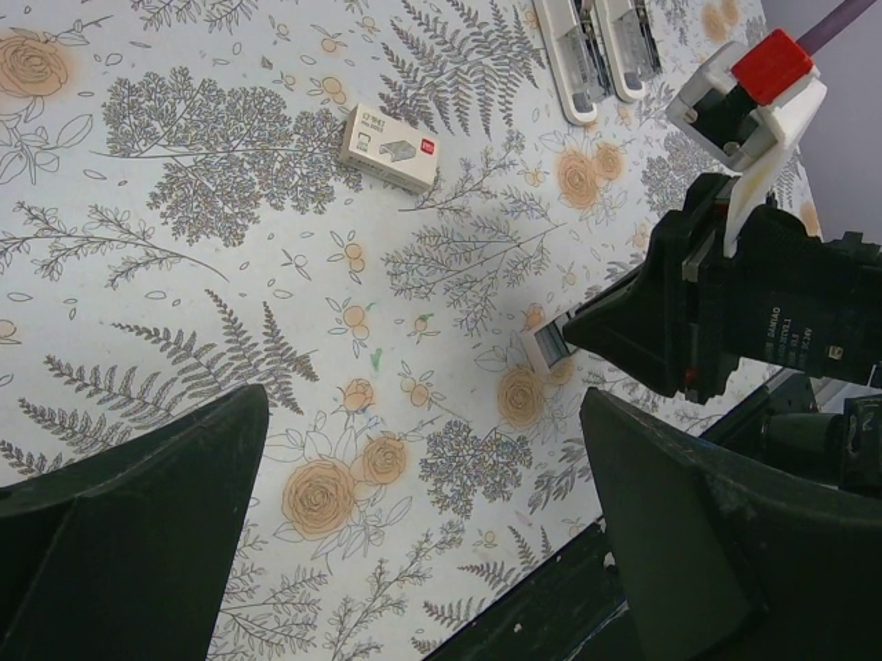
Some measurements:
**Question:** i need the depth for the small cardboard staple box at pixel column 390, row 148
[centimeters] Number only.
**Answer:** 30.4

**Question:** Could you tell me how far to the left or right the small cardboard staple box at pixel column 390, row 148 is from the fingers? [centimeters]
**Answer:** left 2.2

